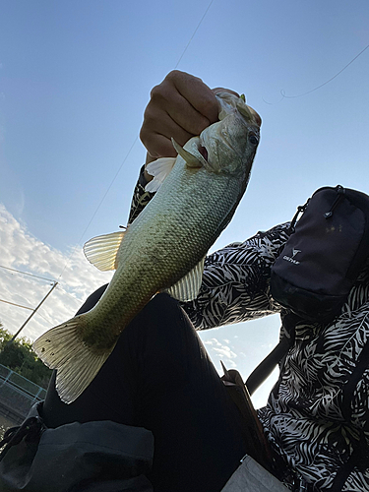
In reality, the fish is 8.7 centimeters wide.
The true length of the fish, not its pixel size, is 34.0 centimeters.
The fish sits 47.7 centimeters from the camera.
